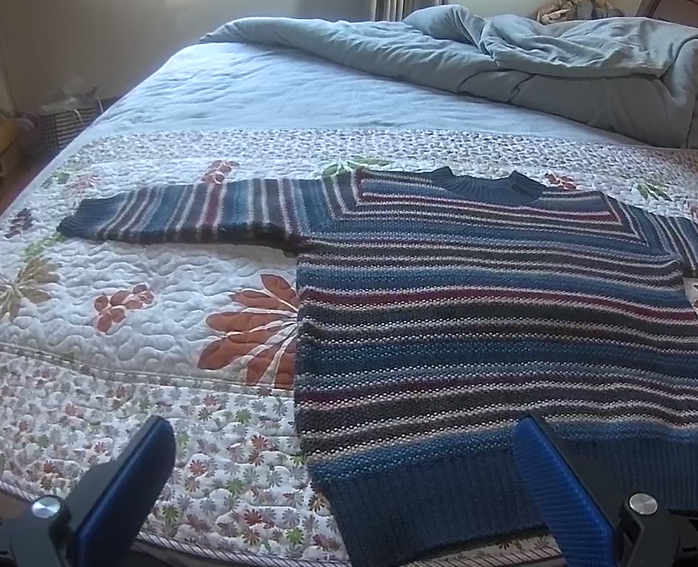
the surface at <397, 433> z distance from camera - 337 millimeters
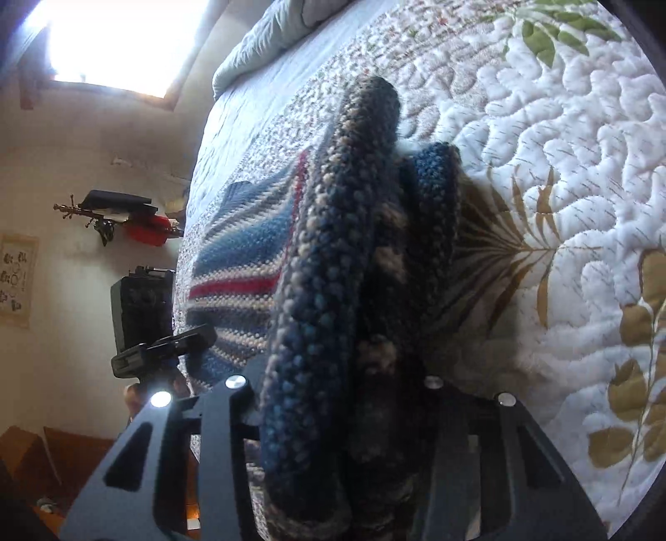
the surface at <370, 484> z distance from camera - 69 millimeters
